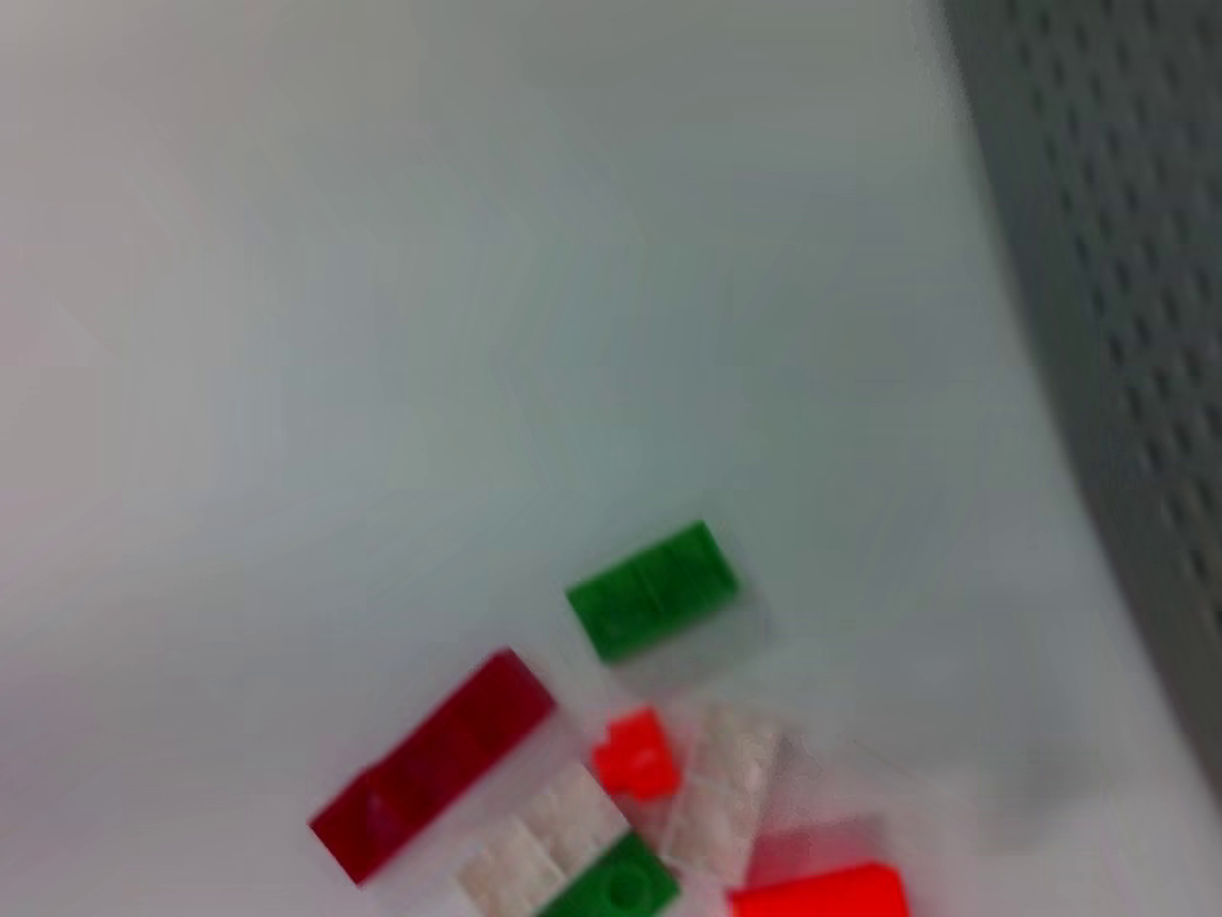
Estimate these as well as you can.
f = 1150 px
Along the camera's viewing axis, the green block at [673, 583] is 23.7 cm out.
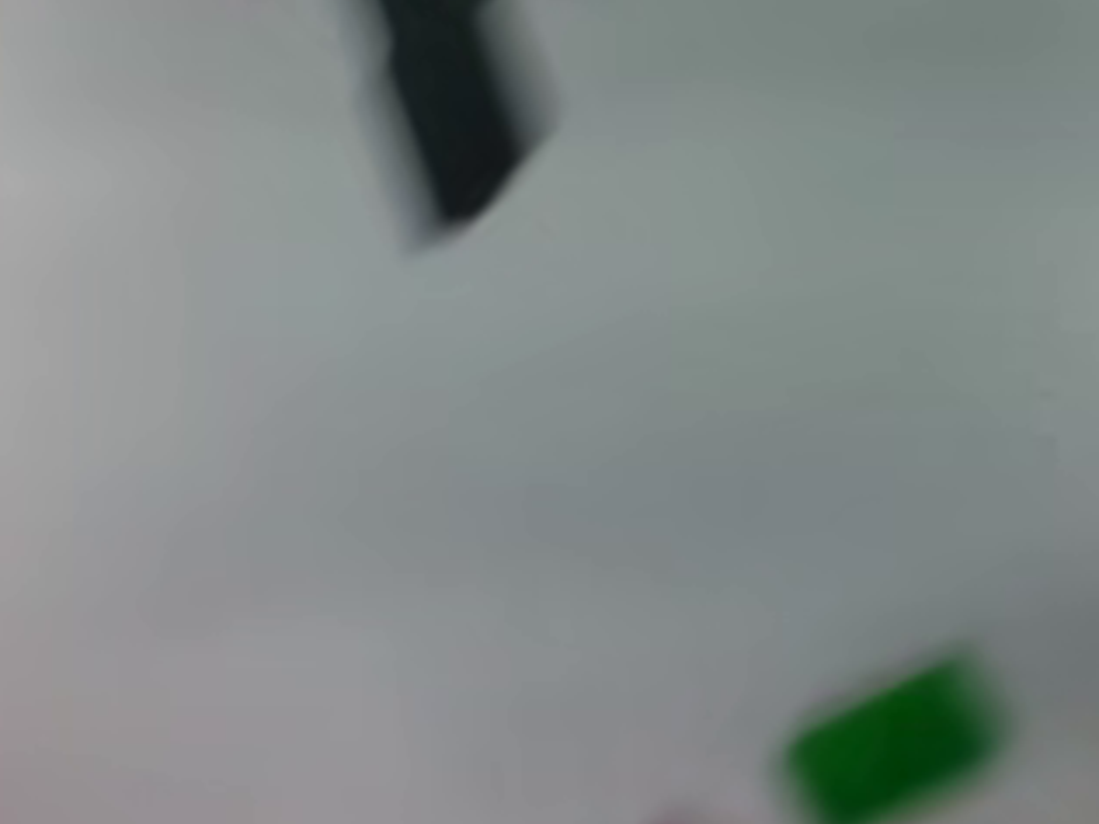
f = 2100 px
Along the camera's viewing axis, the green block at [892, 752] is 33.7 cm out.
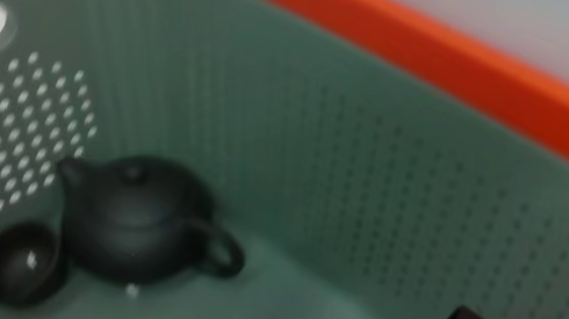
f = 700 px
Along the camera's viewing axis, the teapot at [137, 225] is 36.8 cm out.
